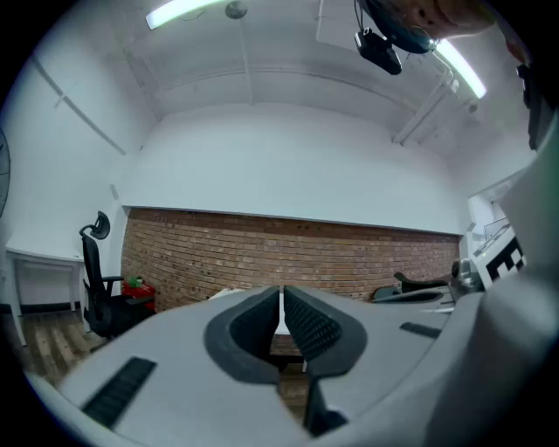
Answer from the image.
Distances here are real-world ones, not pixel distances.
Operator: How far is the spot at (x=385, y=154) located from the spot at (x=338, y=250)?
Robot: 143cm
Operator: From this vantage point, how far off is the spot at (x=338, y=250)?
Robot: 118cm
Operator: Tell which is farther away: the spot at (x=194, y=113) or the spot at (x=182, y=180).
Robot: the spot at (x=194, y=113)
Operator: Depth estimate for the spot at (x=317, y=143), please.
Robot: 130cm
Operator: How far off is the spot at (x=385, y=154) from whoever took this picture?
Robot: 133cm
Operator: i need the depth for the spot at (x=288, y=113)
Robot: 143cm
